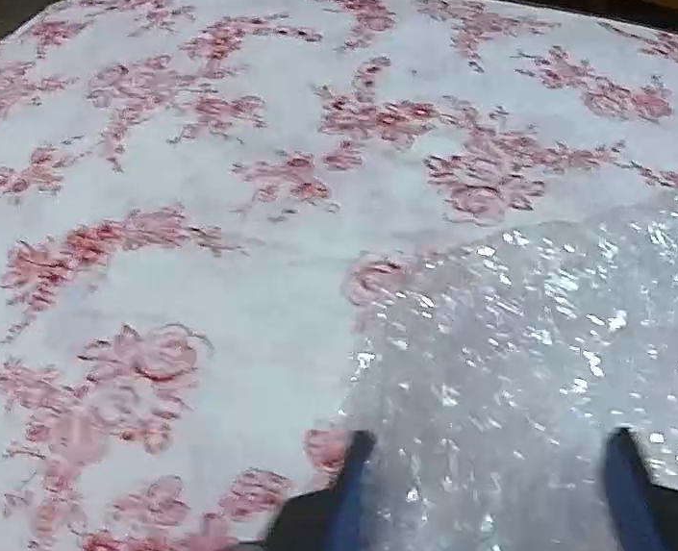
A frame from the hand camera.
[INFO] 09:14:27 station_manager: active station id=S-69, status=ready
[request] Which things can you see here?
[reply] I can see a floral-patterned cloth, a sheet of clear, shiny plastic that looks like bubble wrap, and the two dark gripper fingers.
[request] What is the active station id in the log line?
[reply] The active station id is S-69.
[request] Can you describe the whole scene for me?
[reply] The camera looks down over a surface covered in white fabric with red and pink flowers. A crinkled sheet of clear plastic, which looks like bubble wrap, lies on the right side and catches the light. Two dark gripper fingers with blue parts reach in from the bottom edge.
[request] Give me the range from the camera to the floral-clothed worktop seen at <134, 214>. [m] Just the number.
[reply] 0.179
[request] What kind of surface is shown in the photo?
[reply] It is a flat surface covered with a white cloth that has a red and pink floral print.
